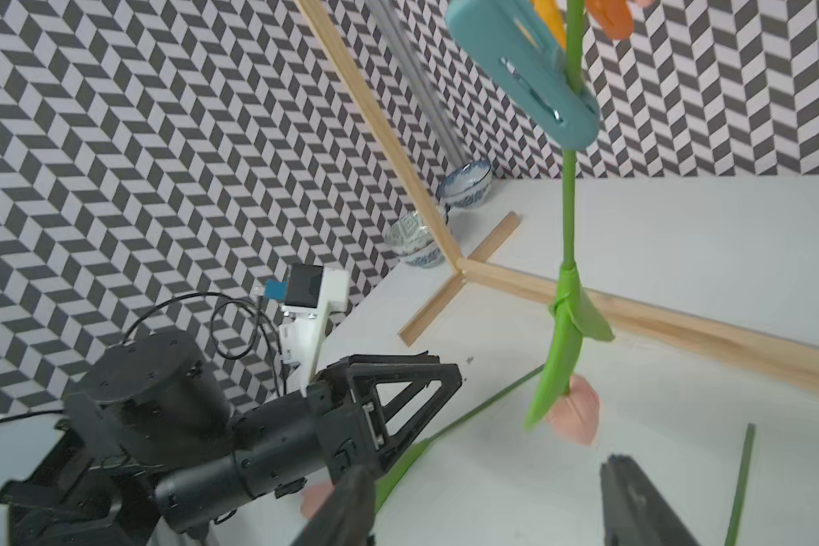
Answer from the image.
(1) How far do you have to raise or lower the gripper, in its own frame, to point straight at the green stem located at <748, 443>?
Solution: down 20.0 centimetres
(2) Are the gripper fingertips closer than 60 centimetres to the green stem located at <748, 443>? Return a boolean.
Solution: true
